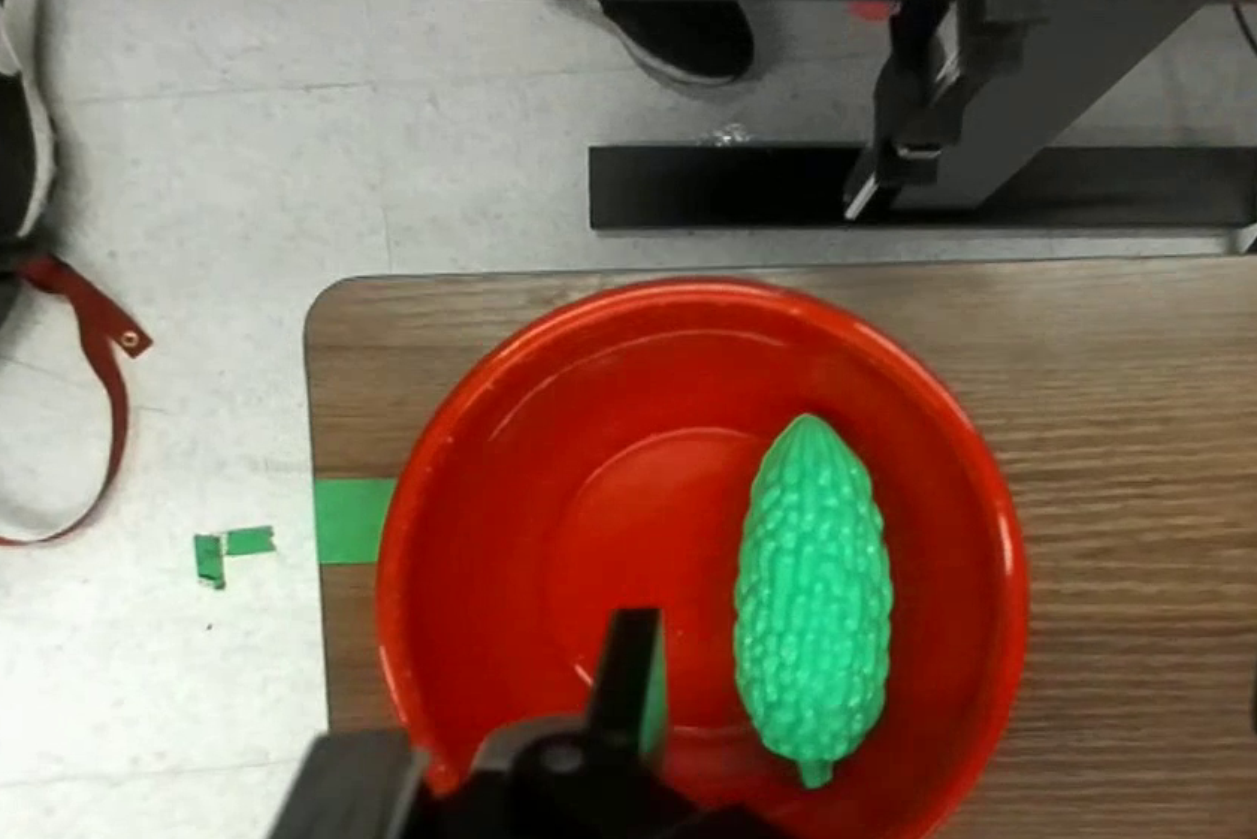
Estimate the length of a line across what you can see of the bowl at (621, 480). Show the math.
Physical size ≈ 15.7 cm
Edge pixels: (395, 494), (1028, 624)
Size in pixels = √((1028 − 395)² + (624 − 494)²) = 646 px
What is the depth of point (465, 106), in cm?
100.1
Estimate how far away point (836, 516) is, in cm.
28.2
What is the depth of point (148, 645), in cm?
103.8
